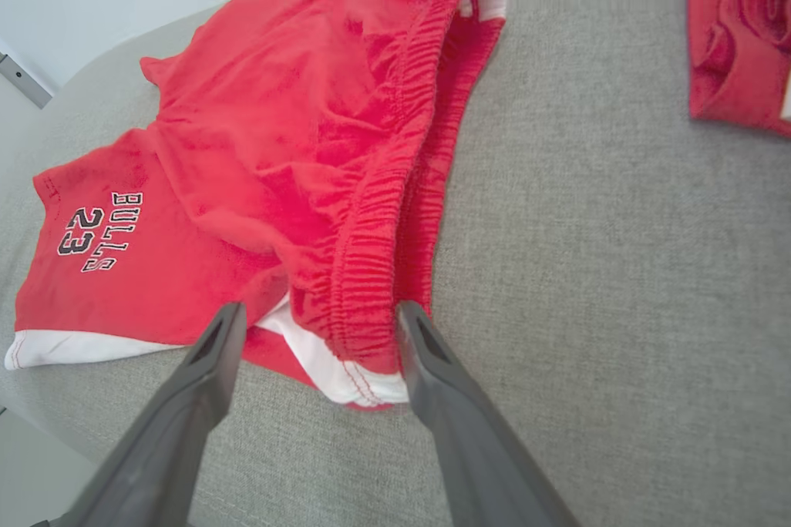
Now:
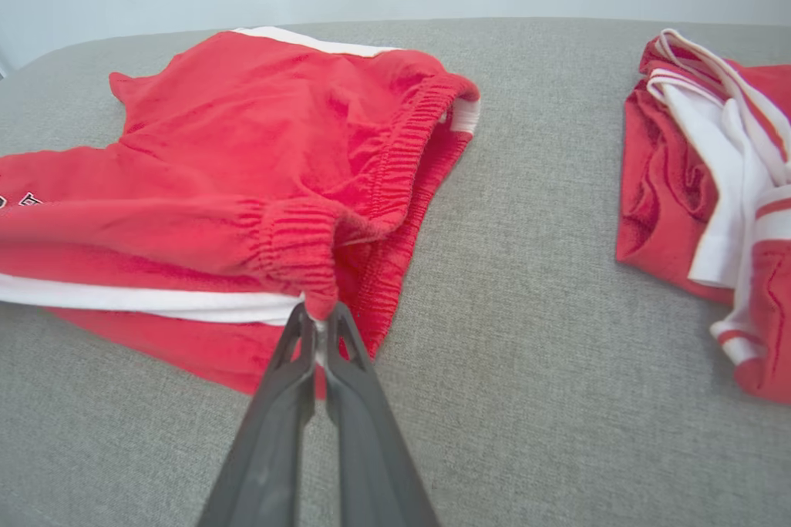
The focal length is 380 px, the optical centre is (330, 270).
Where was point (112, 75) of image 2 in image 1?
[143, 60]
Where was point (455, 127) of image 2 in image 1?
[484, 16]
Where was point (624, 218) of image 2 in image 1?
[696, 70]
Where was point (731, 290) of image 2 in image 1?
out of view
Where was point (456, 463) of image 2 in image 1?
[526, 357]
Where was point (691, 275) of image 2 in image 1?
[784, 114]
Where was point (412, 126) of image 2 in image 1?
[429, 20]
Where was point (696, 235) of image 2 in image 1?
[786, 68]
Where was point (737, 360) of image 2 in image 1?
out of view
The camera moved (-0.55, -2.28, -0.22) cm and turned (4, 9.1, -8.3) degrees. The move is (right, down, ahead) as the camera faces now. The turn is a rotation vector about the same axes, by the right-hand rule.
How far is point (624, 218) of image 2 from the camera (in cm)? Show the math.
Match in image 1: (696, 70)
Lens distortion: too large to triangulate
Estimated depth ≈ 15.8 cm
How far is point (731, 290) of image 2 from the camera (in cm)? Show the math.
Match in image 1: out of view, so can't triangulate
Estimated depth ≈ 13.1 cm
